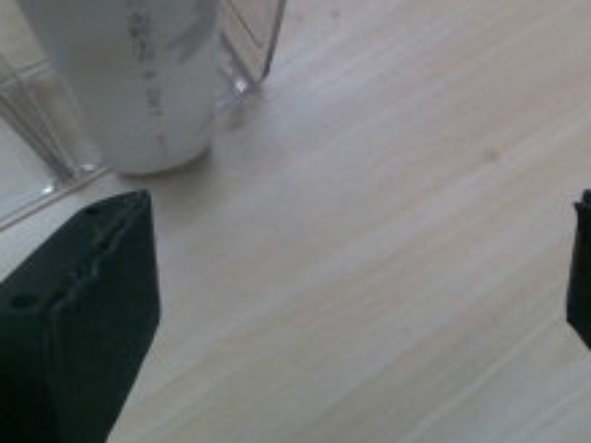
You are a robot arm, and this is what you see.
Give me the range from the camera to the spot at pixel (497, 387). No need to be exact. I'd estimate 22 cm.
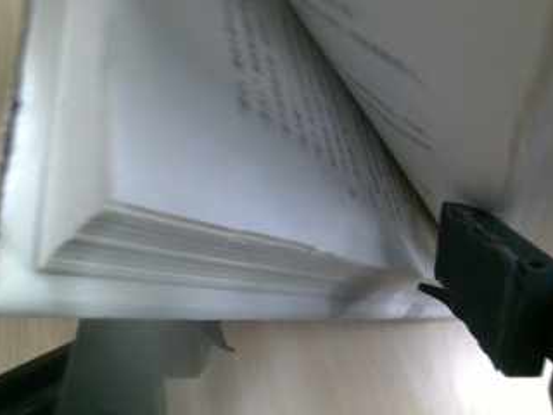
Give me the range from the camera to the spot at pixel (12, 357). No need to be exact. I'd estimate 10 cm.
